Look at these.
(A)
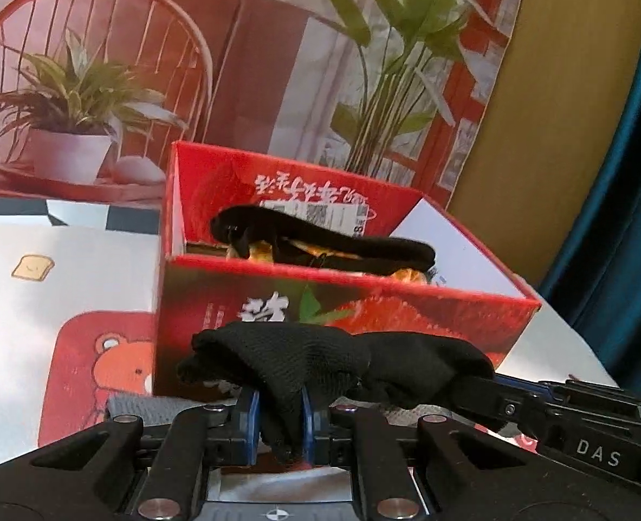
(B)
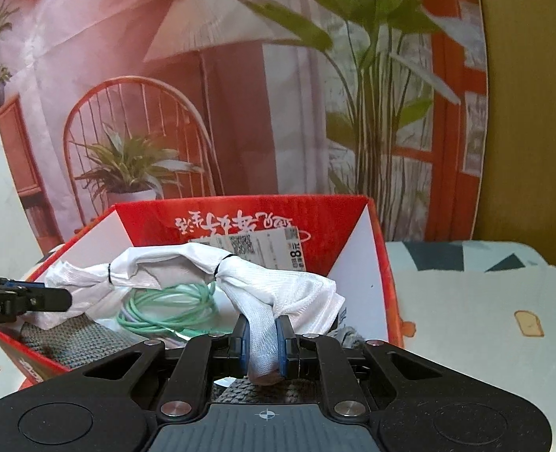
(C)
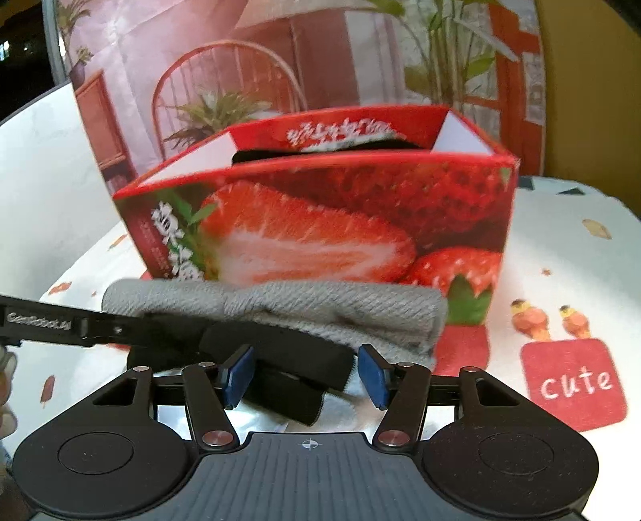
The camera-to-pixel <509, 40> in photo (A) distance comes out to 65.0 centimetres.
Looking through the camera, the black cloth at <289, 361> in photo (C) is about 16.4 centimetres away.
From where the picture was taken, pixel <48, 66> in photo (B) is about 46.4 centimetres away.
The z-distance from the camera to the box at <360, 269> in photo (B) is 21.8 centimetres.
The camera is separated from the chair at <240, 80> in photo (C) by 51.9 centimetres.
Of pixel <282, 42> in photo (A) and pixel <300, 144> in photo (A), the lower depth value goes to pixel <282, 42> in photo (A).
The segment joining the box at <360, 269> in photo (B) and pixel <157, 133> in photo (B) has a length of 47.0 centimetres.
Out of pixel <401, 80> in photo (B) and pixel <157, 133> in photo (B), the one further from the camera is pixel <157, 133> in photo (B).
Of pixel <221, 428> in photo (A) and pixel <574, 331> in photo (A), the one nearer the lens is pixel <221, 428> in photo (A).
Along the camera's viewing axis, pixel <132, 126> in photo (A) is 54.7 centimetres out.
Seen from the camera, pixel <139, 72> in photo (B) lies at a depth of 46.2 centimetres.
